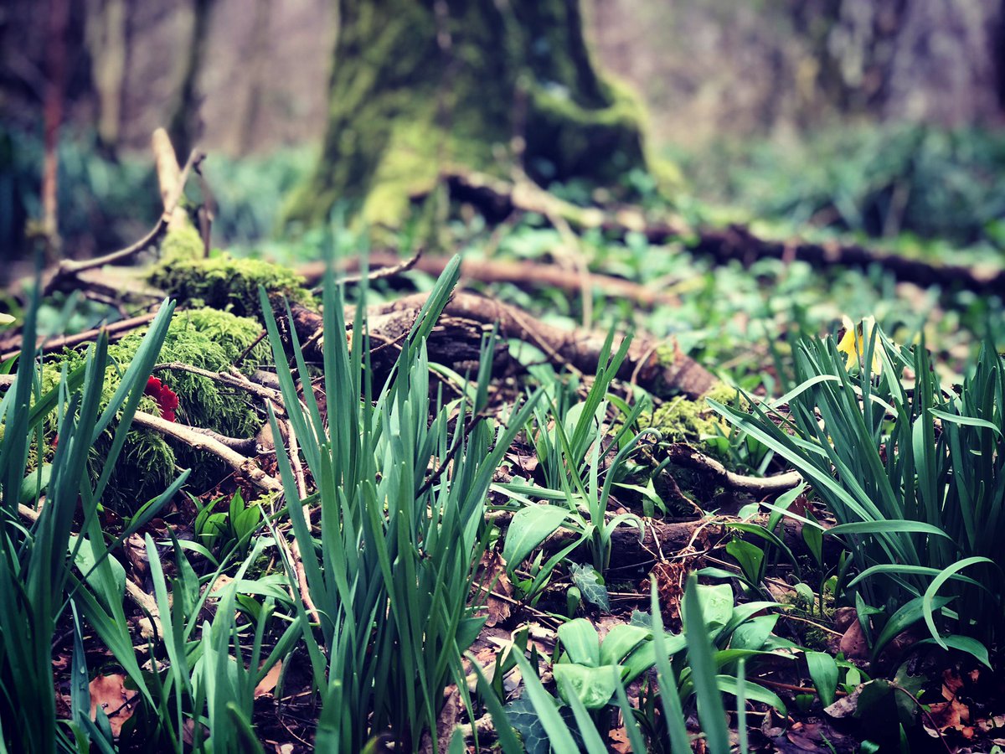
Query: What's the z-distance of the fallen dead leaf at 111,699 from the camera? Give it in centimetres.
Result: 58.0 cm
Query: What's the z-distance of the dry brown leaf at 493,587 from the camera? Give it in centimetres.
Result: 64.2 cm
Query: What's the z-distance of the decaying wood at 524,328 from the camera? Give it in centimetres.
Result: 90.9 cm
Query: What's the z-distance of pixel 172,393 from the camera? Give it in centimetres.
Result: 71.7 cm
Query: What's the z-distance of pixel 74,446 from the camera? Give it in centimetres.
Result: 51.5 cm
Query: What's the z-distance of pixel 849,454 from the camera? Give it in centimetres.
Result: 62.6 cm
